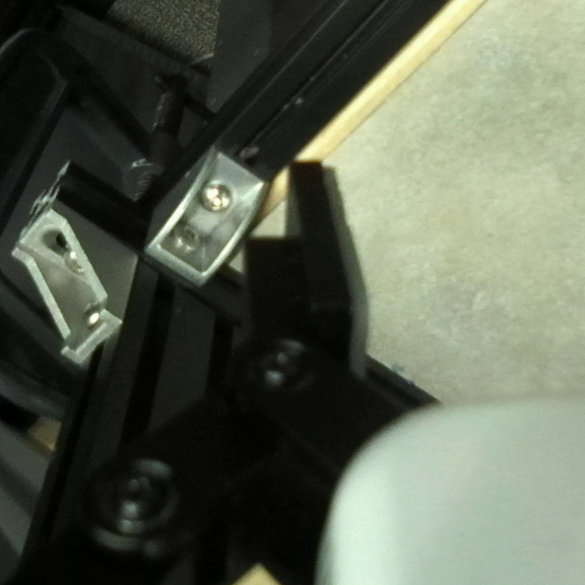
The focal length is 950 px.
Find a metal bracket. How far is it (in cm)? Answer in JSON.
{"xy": [210, 209], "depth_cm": 26.2}
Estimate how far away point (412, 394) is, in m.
0.30
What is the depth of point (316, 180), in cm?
13.8
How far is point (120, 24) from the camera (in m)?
1.21
